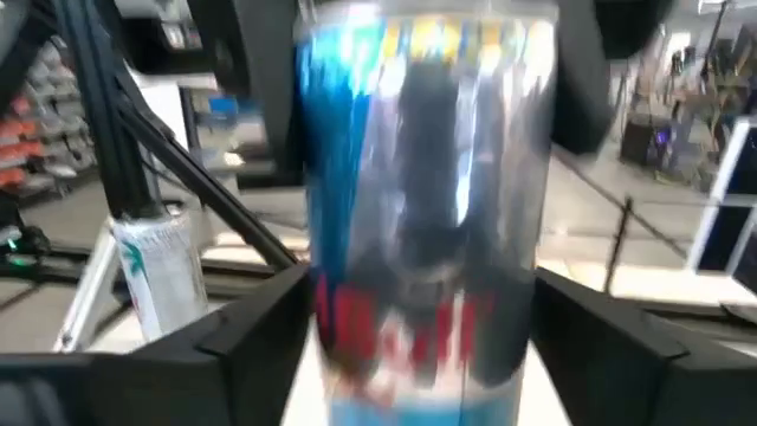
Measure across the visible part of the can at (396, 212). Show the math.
Physical size ≈ 5.1 cm
Edges: (308, 212), (541, 212)
Size in the image = 541 - 308 = 233 px
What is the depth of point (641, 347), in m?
0.063
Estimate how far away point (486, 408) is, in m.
0.085
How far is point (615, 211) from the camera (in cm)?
294.2
